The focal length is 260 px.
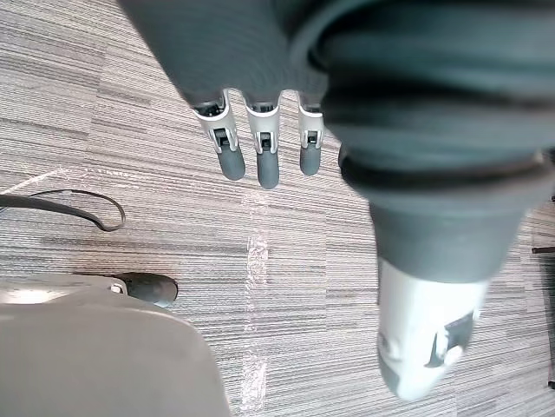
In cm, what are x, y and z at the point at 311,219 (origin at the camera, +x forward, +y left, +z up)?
(66.4, -6.6, -1.1)

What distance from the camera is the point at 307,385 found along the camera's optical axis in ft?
1.981

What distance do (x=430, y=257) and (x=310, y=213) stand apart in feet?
1.996

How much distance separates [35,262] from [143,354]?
457 millimetres

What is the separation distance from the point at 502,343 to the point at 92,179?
1347mm

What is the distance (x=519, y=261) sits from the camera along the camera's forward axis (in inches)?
41.84

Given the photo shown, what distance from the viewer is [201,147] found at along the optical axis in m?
0.568

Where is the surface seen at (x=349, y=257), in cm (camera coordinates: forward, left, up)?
(70.0, -17.0, -11.4)

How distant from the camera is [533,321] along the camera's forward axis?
106.4 centimetres

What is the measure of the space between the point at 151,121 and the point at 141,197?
0.523ft

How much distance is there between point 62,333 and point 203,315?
43.6 cm

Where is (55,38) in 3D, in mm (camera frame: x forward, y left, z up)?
(482, 433, 330)

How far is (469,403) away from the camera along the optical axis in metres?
0.825

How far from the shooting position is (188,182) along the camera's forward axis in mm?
546

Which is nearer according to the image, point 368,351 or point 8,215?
point 8,215

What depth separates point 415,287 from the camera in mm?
61

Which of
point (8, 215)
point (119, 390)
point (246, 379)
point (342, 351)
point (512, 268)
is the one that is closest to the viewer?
point (119, 390)

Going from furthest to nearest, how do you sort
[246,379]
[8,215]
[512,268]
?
1. [512,268]
2. [246,379]
3. [8,215]

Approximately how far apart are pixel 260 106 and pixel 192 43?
5.9 centimetres

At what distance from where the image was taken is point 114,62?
519 mm

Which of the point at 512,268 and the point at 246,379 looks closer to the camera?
the point at 246,379

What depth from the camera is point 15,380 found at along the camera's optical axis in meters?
0.098

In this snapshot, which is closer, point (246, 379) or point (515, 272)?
point (246, 379)
